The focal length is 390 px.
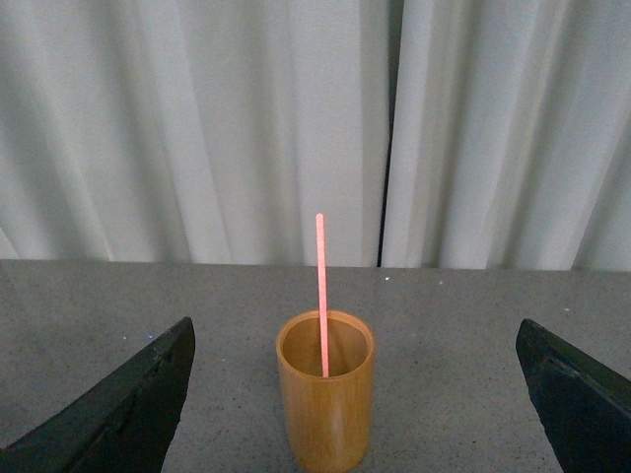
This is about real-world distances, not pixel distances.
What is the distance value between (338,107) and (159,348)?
0.47 meters

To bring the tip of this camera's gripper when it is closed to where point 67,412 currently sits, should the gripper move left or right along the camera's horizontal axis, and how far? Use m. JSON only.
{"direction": "left", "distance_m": 0.051}

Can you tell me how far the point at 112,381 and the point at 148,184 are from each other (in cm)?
60.9

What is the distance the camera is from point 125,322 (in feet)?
1.76

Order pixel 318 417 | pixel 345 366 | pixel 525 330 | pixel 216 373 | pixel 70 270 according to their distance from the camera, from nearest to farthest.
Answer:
1. pixel 525 330
2. pixel 318 417
3. pixel 345 366
4. pixel 216 373
5. pixel 70 270

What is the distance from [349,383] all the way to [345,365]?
76mm

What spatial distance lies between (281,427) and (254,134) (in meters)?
0.38

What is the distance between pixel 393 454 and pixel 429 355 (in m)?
0.14

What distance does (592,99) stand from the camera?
504 mm

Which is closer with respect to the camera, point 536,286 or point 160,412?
point 160,412

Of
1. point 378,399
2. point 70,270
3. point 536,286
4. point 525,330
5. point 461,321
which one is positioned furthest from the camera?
point 70,270

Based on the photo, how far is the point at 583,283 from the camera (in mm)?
594

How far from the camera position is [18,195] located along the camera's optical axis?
634 mm

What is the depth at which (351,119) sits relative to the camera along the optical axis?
51.3 cm

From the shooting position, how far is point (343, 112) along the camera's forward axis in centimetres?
50.9

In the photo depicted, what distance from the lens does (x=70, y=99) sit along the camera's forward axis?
0.54 meters

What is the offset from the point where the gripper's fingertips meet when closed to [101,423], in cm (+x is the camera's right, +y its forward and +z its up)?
(-4.4, -3.6, -0.8)

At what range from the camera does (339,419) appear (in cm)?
31.0

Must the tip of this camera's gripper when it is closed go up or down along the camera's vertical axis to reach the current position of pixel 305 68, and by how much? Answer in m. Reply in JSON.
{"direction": "up", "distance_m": 0.238}

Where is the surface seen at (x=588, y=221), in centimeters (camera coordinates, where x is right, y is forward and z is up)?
(40.7, 58.4, 3.1)

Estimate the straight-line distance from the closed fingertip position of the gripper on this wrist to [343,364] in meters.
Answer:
0.29

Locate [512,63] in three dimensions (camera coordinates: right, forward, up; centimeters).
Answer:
(23.9, 47.7, 21.8)

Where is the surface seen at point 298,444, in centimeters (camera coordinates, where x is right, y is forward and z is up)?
(-1.6, 34.6, -18.0)

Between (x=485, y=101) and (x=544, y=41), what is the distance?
89 mm

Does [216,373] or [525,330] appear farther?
[216,373]

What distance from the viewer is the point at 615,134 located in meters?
0.51

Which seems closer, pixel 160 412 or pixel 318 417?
pixel 160 412
